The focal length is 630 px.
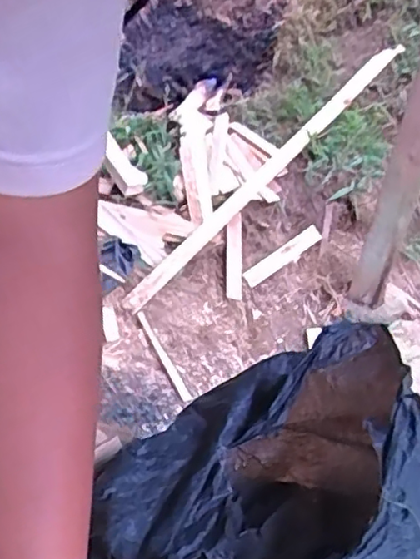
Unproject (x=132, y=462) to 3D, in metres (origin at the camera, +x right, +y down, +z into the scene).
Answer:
(-0.057, 0.134, 0.440)

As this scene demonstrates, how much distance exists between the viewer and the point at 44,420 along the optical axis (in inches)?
12.61

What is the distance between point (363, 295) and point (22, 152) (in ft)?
5.224

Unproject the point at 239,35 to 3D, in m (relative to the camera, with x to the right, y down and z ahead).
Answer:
(0.098, -0.801, 2.406)

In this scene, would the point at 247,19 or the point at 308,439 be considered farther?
the point at 247,19

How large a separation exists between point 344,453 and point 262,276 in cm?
137.9

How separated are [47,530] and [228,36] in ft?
7.556

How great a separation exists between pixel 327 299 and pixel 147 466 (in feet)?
4.711

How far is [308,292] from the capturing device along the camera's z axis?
6.063ft

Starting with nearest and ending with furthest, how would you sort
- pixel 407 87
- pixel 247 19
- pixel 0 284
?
pixel 0 284 < pixel 407 87 < pixel 247 19

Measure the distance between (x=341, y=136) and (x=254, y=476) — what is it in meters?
1.645

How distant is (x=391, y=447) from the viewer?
412mm

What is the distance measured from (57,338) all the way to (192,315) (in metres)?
1.424

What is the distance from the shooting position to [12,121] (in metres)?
0.296

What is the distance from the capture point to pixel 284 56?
7.569 feet

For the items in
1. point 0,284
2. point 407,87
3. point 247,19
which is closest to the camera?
point 0,284

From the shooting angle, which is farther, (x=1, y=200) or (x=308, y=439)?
(x=308, y=439)

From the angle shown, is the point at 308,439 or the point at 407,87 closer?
the point at 308,439

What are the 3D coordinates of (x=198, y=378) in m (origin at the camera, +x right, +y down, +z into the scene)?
(-0.030, 0.270, 1.636)

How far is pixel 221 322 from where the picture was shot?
1.764 metres

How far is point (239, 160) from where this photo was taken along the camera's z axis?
2.002 metres

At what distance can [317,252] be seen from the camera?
6.301 ft

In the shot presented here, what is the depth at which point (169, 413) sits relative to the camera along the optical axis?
154.3 cm
